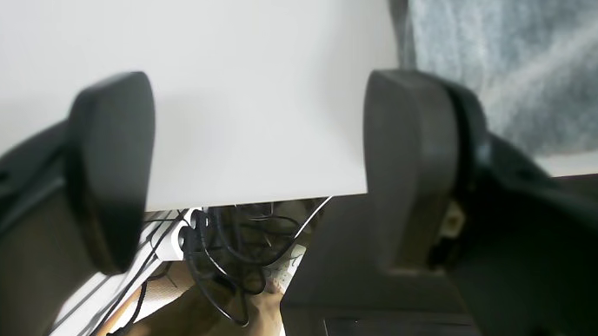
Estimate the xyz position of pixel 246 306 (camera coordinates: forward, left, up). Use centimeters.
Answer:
(80.0, 8.9, -22.9)

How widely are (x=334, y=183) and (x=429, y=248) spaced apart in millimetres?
110

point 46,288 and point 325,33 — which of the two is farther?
point 325,33

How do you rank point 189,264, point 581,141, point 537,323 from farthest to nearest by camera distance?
point 189,264
point 581,141
point 537,323

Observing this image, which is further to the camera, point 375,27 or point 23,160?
point 375,27

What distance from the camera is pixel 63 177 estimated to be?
0.079m

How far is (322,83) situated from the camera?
0.601 ft

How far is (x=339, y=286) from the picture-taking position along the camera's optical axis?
612 millimetres

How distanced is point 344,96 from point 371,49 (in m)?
0.021

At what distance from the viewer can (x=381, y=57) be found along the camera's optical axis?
17.3 centimetres

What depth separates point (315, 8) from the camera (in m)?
0.173

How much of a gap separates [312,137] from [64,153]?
122 millimetres

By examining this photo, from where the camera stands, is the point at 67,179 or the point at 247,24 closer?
the point at 67,179

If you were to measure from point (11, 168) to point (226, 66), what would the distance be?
0.411 ft

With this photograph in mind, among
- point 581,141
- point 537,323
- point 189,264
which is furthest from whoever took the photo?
point 189,264

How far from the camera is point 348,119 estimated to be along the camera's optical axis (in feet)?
0.608

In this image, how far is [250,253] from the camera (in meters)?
0.816

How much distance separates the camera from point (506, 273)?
0.259 feet

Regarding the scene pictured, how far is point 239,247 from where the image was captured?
798 mm

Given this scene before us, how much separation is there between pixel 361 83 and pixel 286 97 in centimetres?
3.1

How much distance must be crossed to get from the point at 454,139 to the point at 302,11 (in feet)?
0.372

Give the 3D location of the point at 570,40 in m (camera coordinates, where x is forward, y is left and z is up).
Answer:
(0.154, -0.087, 0.041)

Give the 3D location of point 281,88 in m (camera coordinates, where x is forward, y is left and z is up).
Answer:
(0.190, 0.008, 0.033)
